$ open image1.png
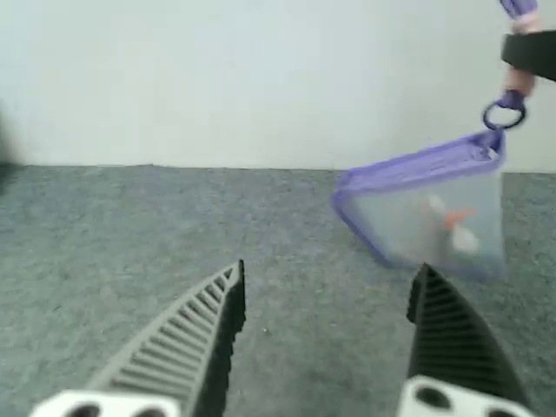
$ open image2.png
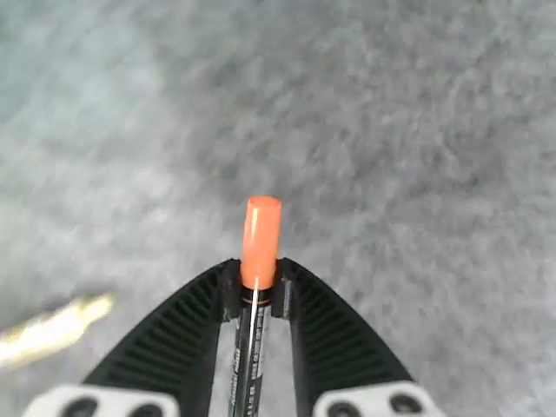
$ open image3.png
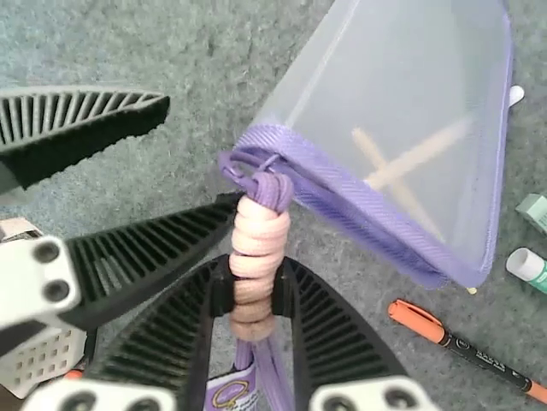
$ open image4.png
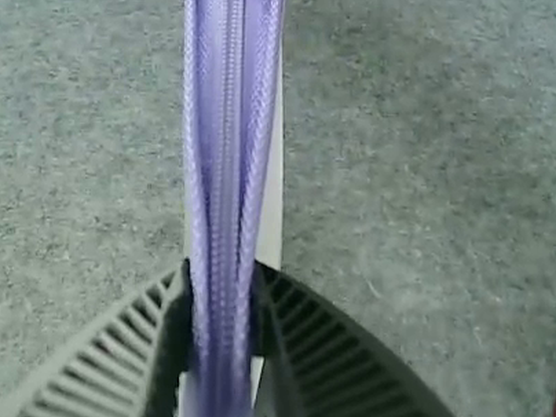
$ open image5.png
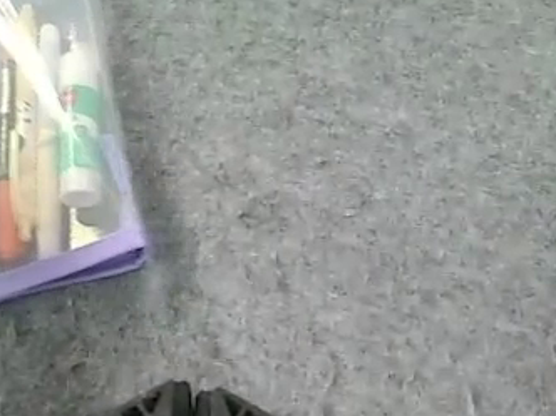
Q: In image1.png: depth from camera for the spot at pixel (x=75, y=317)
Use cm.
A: 38.0 cm.
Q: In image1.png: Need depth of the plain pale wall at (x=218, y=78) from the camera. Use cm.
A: 48.2 cm.
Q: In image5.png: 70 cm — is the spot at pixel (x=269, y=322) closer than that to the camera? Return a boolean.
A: True
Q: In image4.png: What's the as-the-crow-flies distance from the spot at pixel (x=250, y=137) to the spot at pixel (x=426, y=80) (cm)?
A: 32.6 cm.
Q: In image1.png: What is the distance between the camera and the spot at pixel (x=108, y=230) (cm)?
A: 46.3 cm.
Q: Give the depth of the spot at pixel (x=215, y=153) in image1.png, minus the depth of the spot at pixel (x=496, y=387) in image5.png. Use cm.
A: 24.2 cm.
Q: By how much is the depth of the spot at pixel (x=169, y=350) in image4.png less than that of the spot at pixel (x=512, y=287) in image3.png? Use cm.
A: 17.2 cm.
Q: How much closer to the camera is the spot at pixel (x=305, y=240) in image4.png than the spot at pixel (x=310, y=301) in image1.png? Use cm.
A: 5.9 cm.
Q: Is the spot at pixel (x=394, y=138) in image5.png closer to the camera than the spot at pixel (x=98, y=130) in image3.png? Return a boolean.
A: False
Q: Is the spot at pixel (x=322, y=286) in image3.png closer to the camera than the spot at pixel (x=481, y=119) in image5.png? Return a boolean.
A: True
